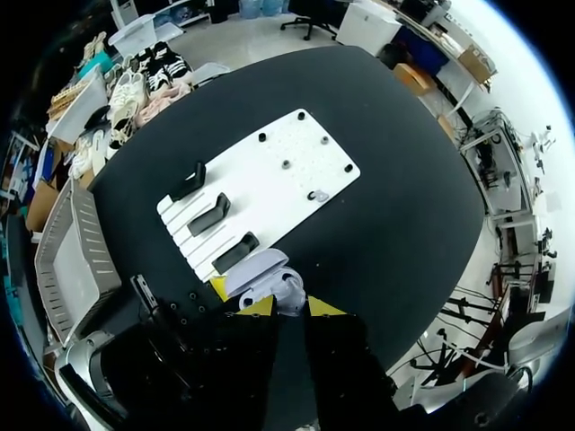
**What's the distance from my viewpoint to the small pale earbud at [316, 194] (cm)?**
It's 24.8 centimetres away.

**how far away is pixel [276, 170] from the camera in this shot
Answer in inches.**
Maybe 10.7 inches.

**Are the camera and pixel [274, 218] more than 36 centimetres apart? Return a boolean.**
False

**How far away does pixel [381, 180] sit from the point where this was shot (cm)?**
Close to 30.5 centimetres.

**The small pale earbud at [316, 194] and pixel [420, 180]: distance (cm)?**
About 25.0 centimetres, straight-line.

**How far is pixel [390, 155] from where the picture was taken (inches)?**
Depth: 12.4 inches.

